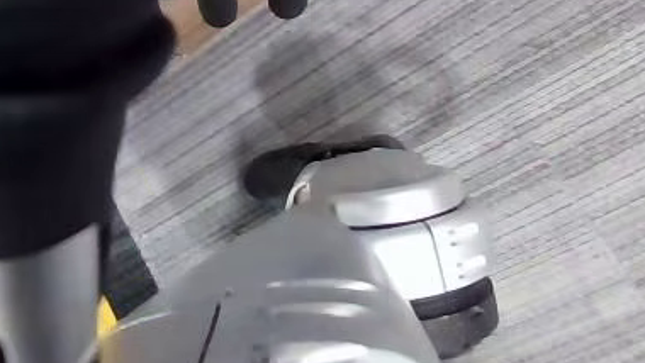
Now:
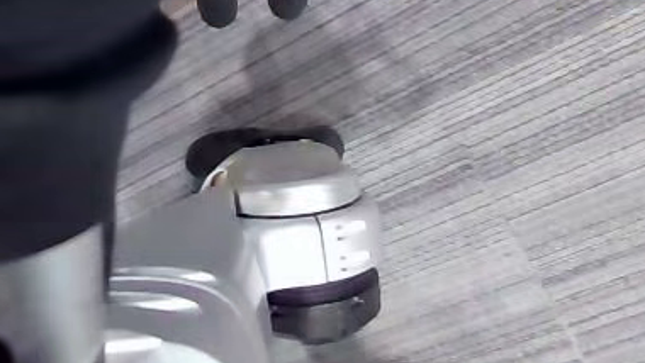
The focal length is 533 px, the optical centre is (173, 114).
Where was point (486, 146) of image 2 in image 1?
[561, 144]
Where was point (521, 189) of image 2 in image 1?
[604, 186]
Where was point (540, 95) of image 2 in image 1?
[615, 87]
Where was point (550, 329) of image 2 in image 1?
out of view
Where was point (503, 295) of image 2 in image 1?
[595, 301]
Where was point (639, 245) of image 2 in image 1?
out of view
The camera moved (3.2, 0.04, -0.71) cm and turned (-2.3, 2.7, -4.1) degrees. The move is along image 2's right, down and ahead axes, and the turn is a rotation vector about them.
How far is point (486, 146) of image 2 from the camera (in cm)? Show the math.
In image 1: (561, 144)
Lens distortion: small
Corrected for the turn = (561, 144) rotated by (2.3, -2.7, 4.1) degrees = (521, 148)
Parallax in x = 521 - 486 = 35 px
Pixels from centre = 521 - 173 = 348 px
Depth = (focal length * move right - pixels from centre * move ahead) / parallax = (533 * 3.2 - 348 * (-0.71)) / 35 = (1705.6 - (-247.08)) / 35 = 1952.68 / 35 = 55.8 cm
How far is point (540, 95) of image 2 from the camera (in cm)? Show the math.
In image 1: (615, 87)
Lens distortion: small
Corrected for the turn = (615, 87) rotated by (2.3, -2.7, 4.1) degrees = (576, 97)
Parallax in x = 576 - 540 = 36 px
Pixels from centre = 576 - 173 = 403 px
Depth = (focal length * move right - pixels from centre * move ahead) / parallax = (533 * 3.2 - 403 * (-0.71)) / 36 = (1705.6 - (-286.13)) / 36 = 1991.73 / 36 = 55.3 cm
